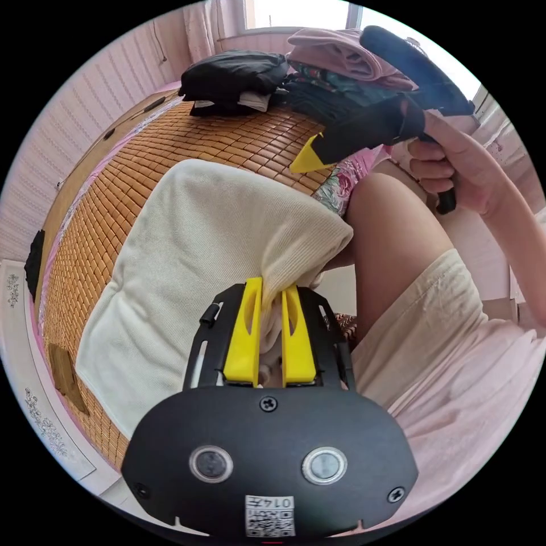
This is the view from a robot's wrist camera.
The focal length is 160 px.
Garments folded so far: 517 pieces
Query: So is point <314, 178> further from the camera than 20 centimeters, would you say? (Y/N)
Result: Y
Query: Which of the two, point <216, 154> or the point at pixel <199, 256>, is further from the camera?
Result: Point <216, 154> is the farther one.
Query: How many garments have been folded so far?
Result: So far, 517 pieces have been folded.
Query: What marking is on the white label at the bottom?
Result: A QR code with printed characters
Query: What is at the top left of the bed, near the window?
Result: It is a folded pile of black fabric, probably clothing.
Query: Which is at a greater distance from the camera, point <365, 212> or point <392, 238>?
Result: point <365, 212>
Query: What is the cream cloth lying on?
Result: The cream cloth is lying on a brown woven-looking mat on the bed.
Query: In this picture, how far from the camera is point <161, 182> in centimeters?
Result: Looks like 20.6 centimeters.
